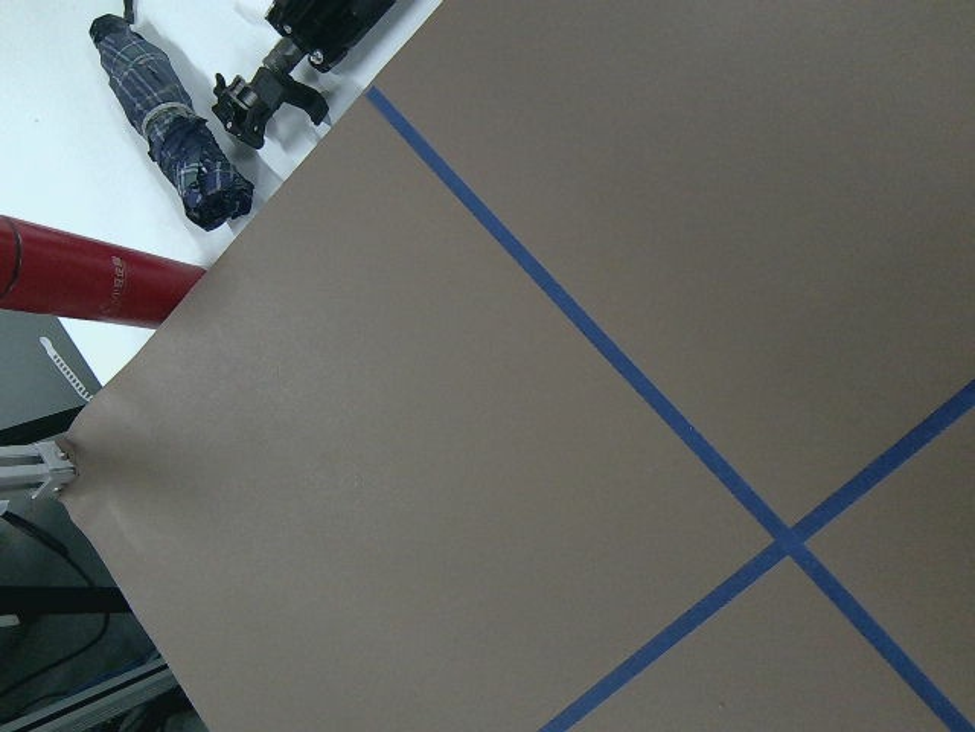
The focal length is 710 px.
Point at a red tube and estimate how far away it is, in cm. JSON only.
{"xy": [55, 273], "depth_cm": 49.3}
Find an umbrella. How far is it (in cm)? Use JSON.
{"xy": [215, 191], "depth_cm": 59.7}
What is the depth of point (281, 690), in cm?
49.5
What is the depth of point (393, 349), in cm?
48.0
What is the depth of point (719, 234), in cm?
41.5
